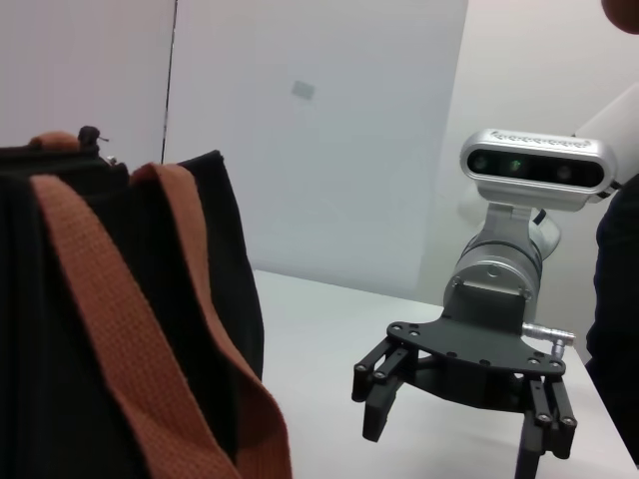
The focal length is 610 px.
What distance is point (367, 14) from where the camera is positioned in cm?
83.6

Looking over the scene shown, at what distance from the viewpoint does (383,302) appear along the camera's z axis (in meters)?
0.847

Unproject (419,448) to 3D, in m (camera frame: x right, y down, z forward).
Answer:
(0.084, 0.163, 0.483)

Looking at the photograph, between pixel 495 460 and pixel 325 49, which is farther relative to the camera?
pixel 325 49

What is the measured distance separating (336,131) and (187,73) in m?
0.232

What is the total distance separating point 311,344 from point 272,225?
297mm

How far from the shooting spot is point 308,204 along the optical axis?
0.905m

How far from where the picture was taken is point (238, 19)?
0.854m

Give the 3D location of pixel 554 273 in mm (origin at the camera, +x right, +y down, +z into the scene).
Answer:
(621, 82, 1574)

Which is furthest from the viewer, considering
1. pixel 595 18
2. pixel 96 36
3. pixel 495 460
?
pixel 595 18

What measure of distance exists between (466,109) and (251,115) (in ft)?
3.041

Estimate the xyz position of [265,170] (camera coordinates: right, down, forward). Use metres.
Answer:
(-0.071, -0.107, 0.897)

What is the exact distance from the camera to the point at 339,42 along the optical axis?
0.848 metres

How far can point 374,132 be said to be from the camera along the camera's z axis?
34.44 inches

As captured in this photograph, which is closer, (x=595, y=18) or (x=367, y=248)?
(x=367, y=248)

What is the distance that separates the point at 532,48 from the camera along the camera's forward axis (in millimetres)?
1596

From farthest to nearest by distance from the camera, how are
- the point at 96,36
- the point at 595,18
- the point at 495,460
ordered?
the point at 595,18
the point at 96,36
the point at 495,460

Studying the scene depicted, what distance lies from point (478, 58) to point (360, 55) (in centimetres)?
87.5

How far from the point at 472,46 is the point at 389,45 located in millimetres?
857

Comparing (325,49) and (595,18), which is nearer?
(325,49)

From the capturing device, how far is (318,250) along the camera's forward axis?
36.22 inches

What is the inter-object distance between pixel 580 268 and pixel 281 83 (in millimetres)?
1045

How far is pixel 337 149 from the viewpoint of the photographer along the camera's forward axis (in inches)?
34.81
